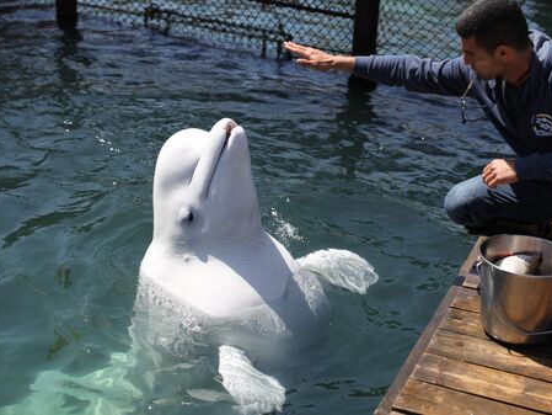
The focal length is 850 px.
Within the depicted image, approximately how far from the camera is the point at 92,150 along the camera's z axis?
7.70m

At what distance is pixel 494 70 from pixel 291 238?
2683 mm

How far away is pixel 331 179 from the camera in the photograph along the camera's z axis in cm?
745

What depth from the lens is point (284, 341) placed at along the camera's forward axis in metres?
4.55

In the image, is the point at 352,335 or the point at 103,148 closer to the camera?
the point at 352,335

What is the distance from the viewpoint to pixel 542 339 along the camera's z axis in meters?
3.92

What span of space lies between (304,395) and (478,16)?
7.06ft

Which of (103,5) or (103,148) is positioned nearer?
(103,148)

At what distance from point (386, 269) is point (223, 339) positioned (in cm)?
184

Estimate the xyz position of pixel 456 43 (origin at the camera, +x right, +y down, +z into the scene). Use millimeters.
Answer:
(2658, -2405, 12534)

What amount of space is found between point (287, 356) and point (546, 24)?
11325 millimetres

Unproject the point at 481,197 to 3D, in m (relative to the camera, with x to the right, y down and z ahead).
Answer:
(1.11, -0.05, 4.61)

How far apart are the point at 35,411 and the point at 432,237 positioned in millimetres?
3253

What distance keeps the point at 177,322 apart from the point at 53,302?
4.13 feet

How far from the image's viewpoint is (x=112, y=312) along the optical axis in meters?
5.35

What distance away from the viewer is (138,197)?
22.5ft

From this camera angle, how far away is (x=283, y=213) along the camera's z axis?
6.73m

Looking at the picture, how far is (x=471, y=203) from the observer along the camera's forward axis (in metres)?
4.65

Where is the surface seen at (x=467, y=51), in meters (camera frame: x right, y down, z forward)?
(0.89, -0.73, 3.96)

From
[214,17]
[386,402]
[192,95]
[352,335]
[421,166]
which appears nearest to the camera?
[386,402]

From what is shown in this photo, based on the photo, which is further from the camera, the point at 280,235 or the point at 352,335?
the point at 280,235

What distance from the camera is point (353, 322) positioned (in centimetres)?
525

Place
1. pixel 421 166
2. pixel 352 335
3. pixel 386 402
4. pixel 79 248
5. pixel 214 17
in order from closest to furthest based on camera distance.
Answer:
pixel 386 402 → pixel 352 335 → pixel 79 248 → pixel 421 166 → pixel 214 17
